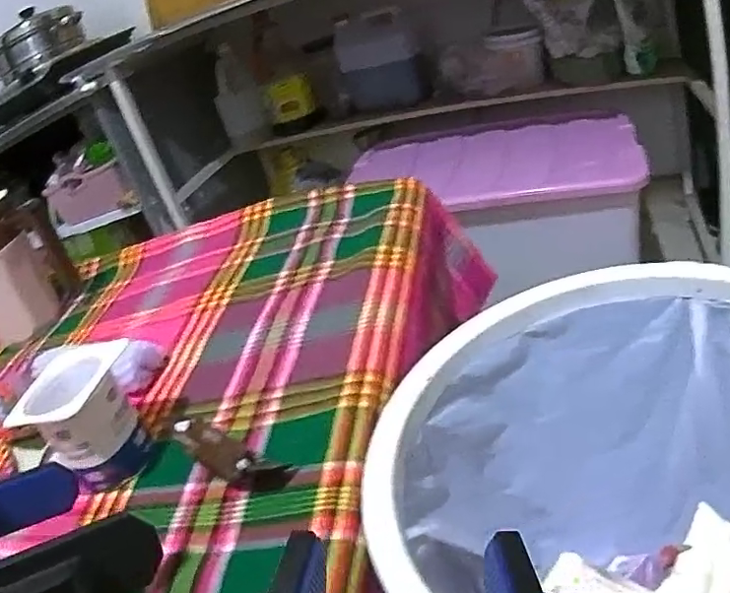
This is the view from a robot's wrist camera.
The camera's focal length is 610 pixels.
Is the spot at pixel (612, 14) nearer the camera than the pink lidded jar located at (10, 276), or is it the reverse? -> pink lidded jar located at (10, 276)
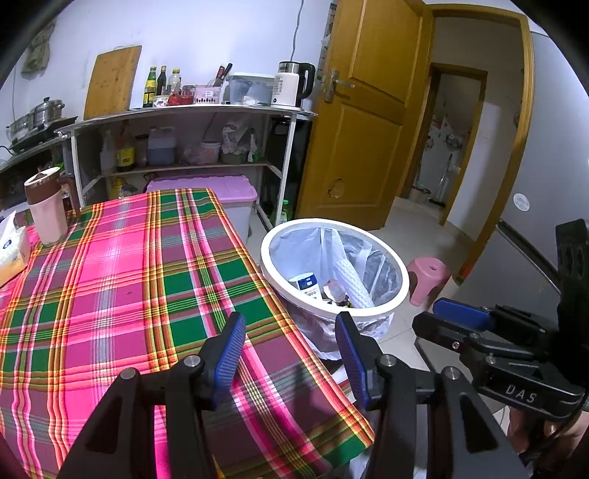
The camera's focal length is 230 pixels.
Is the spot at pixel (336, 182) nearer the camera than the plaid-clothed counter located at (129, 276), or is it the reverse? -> plaid-clothed counter located at (129, 276)
